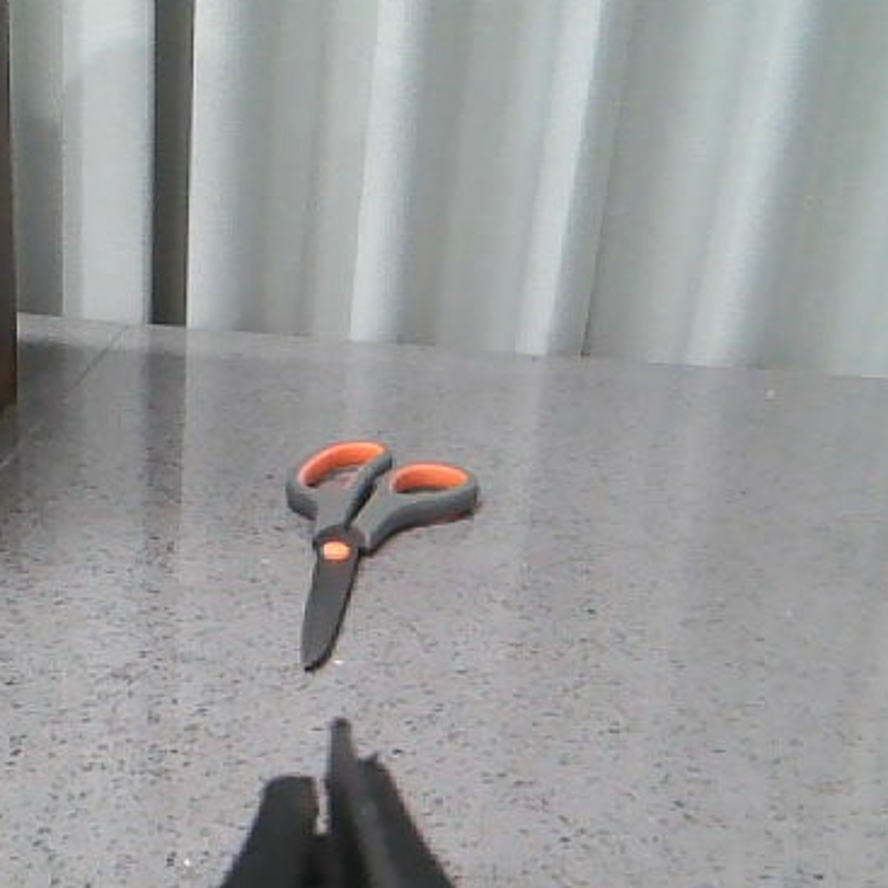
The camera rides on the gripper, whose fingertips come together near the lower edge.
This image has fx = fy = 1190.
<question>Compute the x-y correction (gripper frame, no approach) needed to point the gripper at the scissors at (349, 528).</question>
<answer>right by 0.9 cm and down by 8.7 cm</answer>
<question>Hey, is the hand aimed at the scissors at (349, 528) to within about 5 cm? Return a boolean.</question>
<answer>false</answer>
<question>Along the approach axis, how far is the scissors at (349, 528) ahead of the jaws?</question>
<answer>around 33.2 cm</answer>
